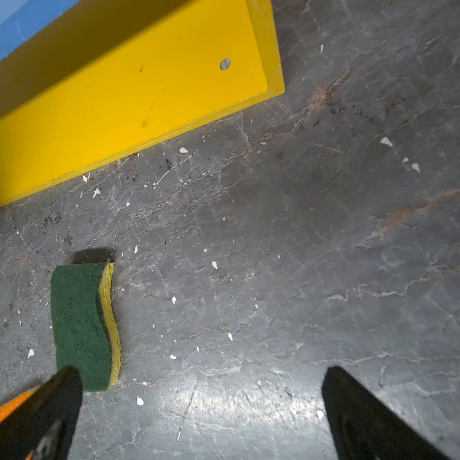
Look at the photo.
Which edge of the photo, right or left, is the dark-green sponge farther from? -> Right.
To centre the dark-green sponge in the next shot, should the wrist yaw right or left? -> Left.
